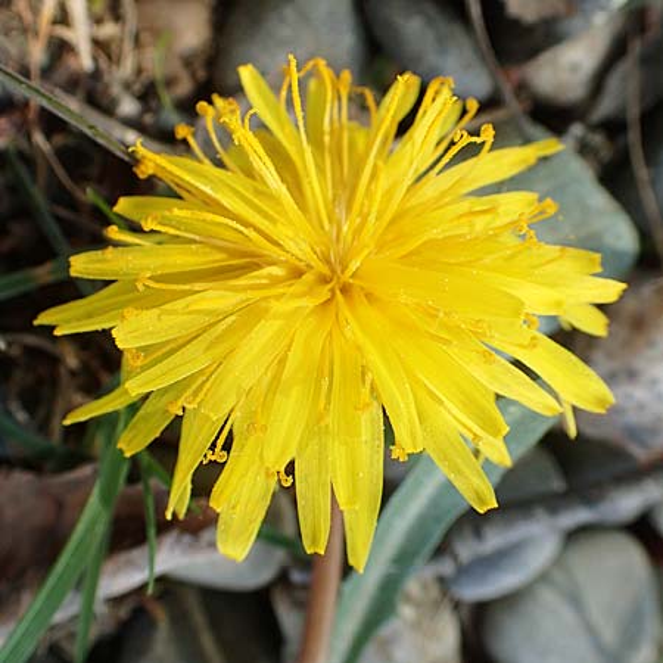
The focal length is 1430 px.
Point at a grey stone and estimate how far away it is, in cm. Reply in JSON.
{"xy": [575, 204], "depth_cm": 10.4}
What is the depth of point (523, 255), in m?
0.081
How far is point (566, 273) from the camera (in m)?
0.083
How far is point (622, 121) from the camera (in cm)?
11.5
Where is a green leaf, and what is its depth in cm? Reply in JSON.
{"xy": [149, 517], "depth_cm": 8.7}
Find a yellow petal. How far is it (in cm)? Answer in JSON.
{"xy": [364, 485], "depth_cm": 7.9}
